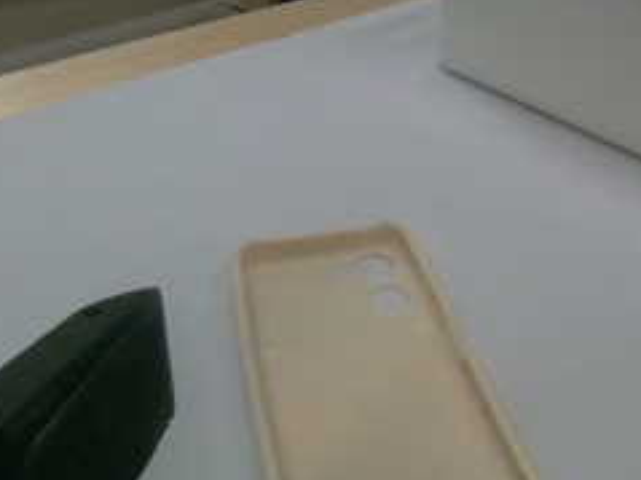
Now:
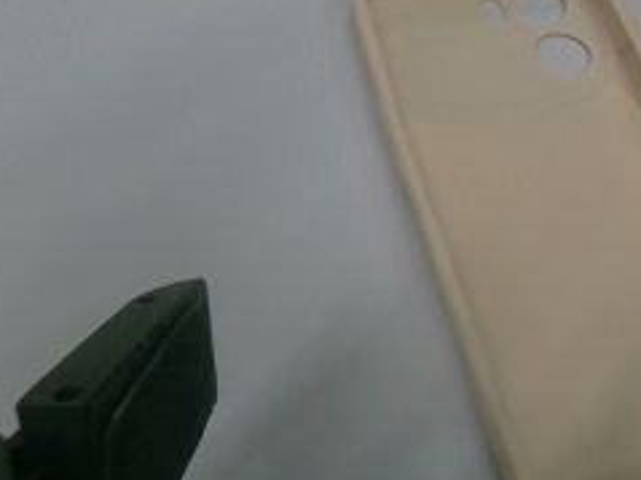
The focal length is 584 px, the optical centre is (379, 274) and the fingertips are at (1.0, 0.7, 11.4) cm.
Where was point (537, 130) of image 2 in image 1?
[363, 353]
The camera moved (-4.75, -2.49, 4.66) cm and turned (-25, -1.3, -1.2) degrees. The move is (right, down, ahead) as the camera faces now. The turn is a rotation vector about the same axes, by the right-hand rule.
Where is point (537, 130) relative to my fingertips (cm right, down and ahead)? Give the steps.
In image 1: (363, 353)
Lens distortion: small
Without the rotation = (363, 353) rotated by (25, 1.3, 1.2) degrees = (377, 92)
Disparity in x = 377 − 537 = -160 px
Pixels from centre = 377 − 379 = -2 px
Depth = (focal length × move right − pixels from centre × move ahead) ÷ disparity = (584 × (-4.75) − (-2) × 4.66) ÷ (-160) = (-2774 − (-9.32)) ÷ (-160) = -2764.68 ÷ (-160) = 17.3 cm
Right of the camera = (x − centre x) × depth ÷ focal length = (537 − 379) × 17.3 ÷ 584 = 4.7 cm
Down from the camera = (y − centre y) × depth ÷ focal length = (130 − 274) × 17.3 ÷ 584 = -4.3 cm
From the fingertips = (right, down, depth) − fingertips = (4.7, -4.3, 17.3) − (1.0, 0.7, 11.4) = (3.7, -5.0, 5.9) cm
Between the fingers? no
